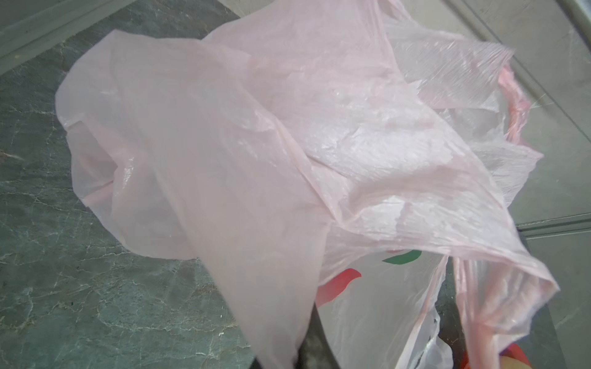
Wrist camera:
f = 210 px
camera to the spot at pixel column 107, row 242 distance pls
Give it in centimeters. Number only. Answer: 19.8
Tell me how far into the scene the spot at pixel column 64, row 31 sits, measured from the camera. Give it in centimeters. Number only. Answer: 25.4
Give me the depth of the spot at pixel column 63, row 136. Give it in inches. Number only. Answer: 8.3
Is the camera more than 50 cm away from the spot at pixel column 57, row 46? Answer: No.
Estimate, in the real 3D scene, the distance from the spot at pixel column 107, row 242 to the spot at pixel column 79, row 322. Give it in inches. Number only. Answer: 2.4
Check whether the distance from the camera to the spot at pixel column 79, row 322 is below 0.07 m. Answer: No.
